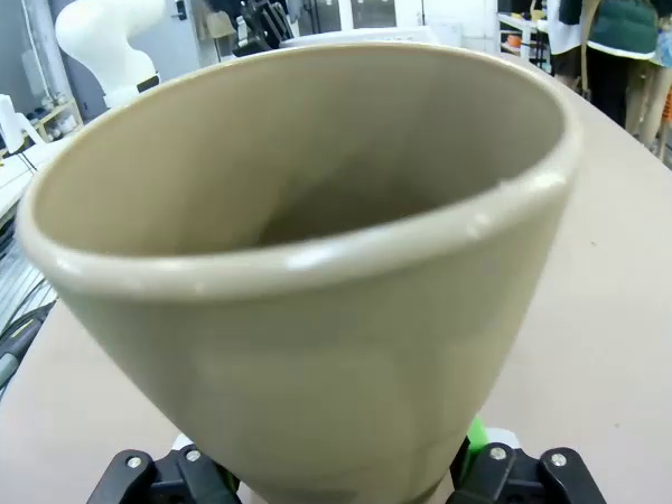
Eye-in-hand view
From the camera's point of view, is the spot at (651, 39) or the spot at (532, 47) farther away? The spot at (532, 47).
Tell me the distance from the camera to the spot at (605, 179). About 0.324 m.
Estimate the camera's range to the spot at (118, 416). About 0.192 m.
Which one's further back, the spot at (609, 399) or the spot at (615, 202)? The spot at (615, 202).
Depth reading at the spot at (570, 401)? About 0.169 m.
